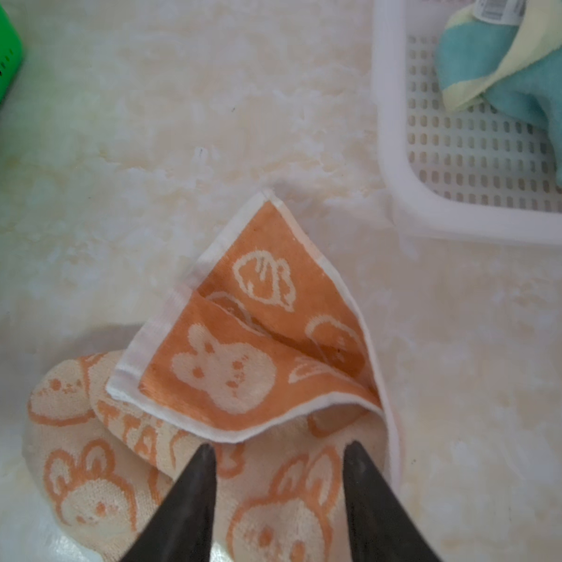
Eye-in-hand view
**Question:** In the camera view, which horizontal direction from the gripper is the white basket at x=468, y=166 in?
**Answer:** right

**Question:** In the camera frame, which vertical direction should the end effector take to avoid the white basket at x=468, y=166: down or up?
**Answer:** down

